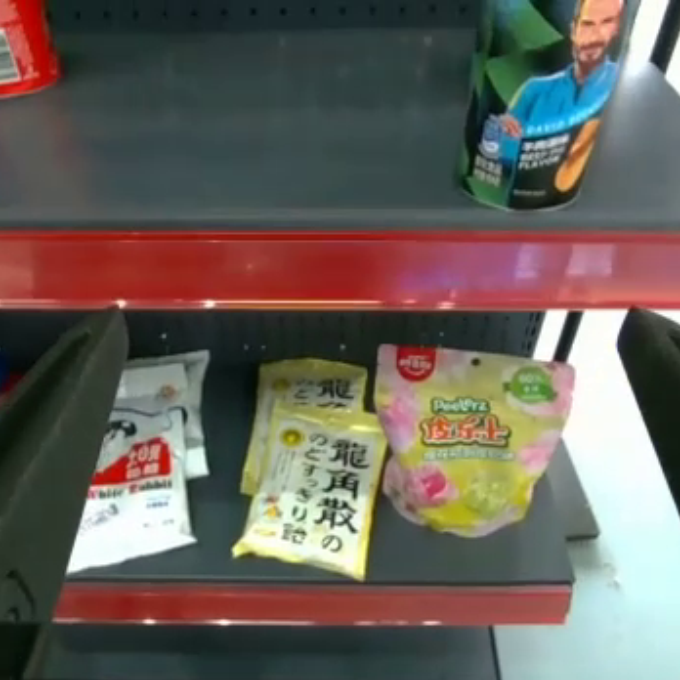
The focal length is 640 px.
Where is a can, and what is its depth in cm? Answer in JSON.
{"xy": [550, 47], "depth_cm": 26.3}
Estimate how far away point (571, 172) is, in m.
0.307
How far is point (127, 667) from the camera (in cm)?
95.4
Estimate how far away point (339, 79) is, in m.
0.455
